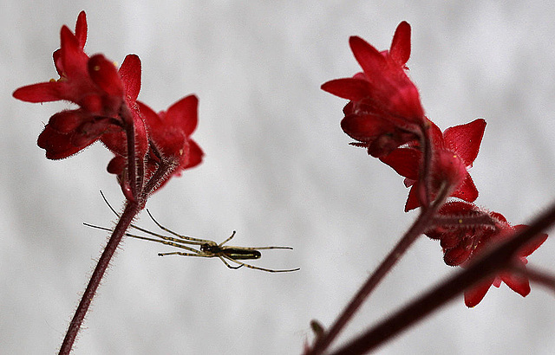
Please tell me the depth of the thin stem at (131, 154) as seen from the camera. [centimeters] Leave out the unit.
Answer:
10.9
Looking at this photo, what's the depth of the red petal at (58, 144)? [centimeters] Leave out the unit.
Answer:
11.8
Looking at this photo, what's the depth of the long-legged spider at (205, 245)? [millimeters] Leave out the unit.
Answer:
132
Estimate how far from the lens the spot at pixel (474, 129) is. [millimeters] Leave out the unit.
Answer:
122
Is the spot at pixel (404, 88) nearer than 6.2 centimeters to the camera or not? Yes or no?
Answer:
no
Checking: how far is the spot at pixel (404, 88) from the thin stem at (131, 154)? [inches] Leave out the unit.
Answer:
1.3
